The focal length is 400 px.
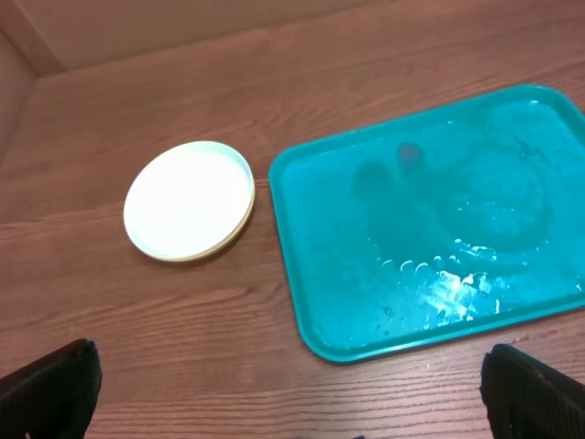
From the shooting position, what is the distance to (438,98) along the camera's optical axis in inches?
23.12

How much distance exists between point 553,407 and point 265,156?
1.781ft

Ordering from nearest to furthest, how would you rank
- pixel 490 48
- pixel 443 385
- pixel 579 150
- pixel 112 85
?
1. pixel 443 385
2. pixel 579 150
3. pixel 490 48
4. pixel 112 85

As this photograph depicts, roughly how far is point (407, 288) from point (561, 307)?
150 mm

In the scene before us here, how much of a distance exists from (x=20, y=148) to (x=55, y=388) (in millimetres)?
802

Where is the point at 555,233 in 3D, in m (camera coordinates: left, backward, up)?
(-0.296, -0.444, -0.016)

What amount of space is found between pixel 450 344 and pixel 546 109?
358mm

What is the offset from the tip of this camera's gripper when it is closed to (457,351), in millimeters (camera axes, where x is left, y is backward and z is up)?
(-169, -306, -101)

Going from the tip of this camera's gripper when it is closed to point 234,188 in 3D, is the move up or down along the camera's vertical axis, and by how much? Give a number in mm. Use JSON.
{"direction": "up", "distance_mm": 78}

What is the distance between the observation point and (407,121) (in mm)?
559

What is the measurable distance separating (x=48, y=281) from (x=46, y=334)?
0.263ft

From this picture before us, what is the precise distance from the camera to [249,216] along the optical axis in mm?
538

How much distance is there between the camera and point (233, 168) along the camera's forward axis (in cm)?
56.8

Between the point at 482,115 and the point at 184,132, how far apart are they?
0.455 metres

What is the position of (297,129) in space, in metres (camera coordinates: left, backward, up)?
(-0.008, -0.608, 0.137)

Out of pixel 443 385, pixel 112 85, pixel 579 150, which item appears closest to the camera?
pixel 443 385

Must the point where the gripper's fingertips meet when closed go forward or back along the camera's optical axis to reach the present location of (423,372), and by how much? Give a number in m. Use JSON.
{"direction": "forward", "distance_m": 0.302}

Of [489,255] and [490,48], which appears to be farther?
[490,48]

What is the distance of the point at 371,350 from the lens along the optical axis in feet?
1.350

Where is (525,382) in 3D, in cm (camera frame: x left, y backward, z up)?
(-4.7, -7.9, -3.3)

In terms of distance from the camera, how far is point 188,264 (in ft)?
1.701

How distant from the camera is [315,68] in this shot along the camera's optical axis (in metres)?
0.677

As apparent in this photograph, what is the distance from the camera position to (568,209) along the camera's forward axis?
1.498ft

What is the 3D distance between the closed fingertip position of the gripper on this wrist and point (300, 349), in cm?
35.5

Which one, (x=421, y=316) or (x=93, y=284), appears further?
(x=93, y=284)

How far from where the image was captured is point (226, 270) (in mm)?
502
